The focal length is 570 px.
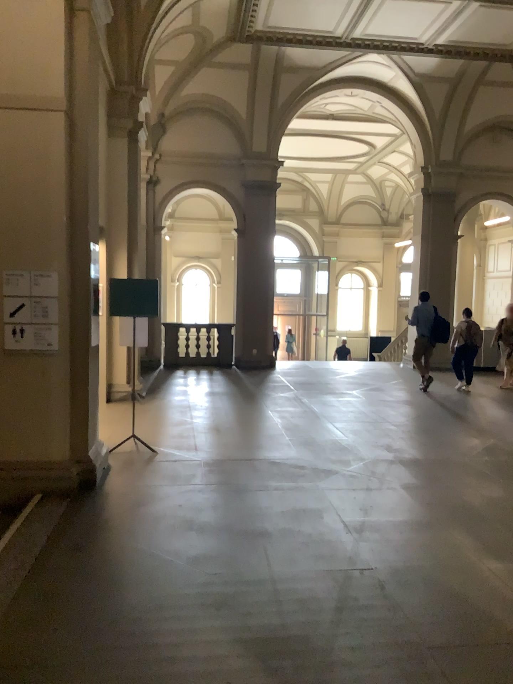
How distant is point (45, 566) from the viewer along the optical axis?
344cm

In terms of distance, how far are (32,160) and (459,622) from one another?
439cm

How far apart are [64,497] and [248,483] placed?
153 cm

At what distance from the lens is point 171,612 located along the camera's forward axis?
116 inches

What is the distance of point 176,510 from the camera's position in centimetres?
434

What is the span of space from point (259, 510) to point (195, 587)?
4.05ft

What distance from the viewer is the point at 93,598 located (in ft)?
10.1

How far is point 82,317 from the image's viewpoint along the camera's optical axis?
15.9 ft

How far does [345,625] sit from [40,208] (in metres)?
3.74

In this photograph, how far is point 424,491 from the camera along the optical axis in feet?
16.0

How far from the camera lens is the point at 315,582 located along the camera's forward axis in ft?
10.8

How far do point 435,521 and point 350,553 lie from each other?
0.93m

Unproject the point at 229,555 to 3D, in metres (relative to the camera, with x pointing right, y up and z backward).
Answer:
(-0.16, -1.39, -3.61)

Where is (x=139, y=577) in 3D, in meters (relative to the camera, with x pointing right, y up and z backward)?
(-0.67, -1.40, -3.31)

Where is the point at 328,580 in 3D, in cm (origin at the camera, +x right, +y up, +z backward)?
(43, -143, -334)

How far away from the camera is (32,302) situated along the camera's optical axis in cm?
468

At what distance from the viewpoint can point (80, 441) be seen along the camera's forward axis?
4902mm
